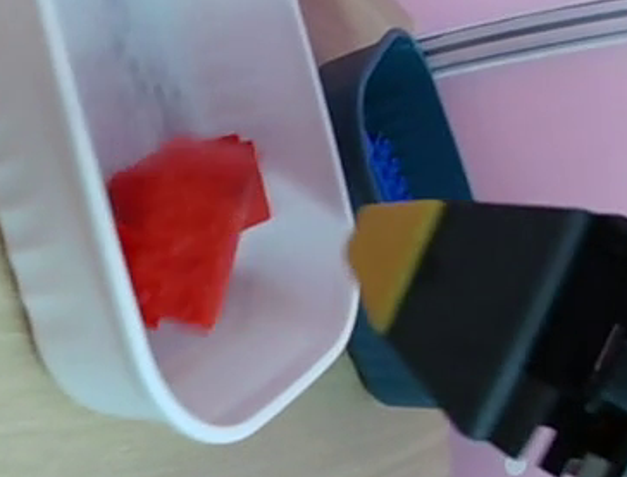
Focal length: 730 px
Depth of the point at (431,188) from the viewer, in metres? Roughly 0.542m from the viewpoint.
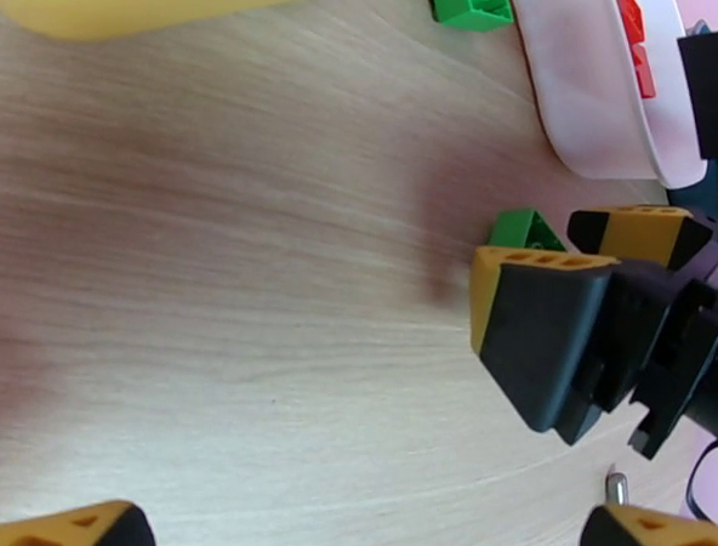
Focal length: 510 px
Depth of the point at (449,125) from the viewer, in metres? Roughly 0.207m from the viewpoint.
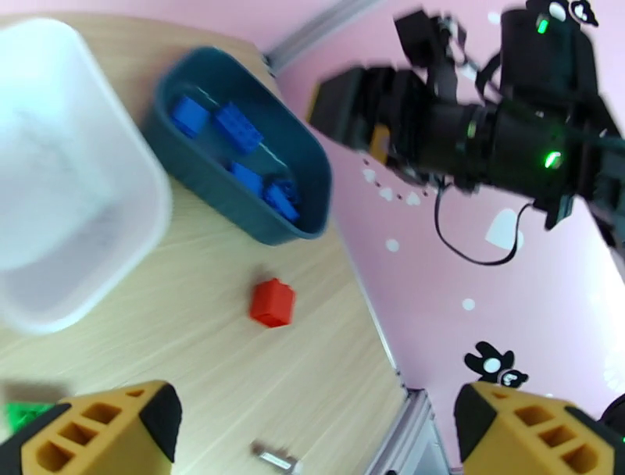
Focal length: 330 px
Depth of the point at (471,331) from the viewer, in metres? Roughly 0.531m from the viewpoint.
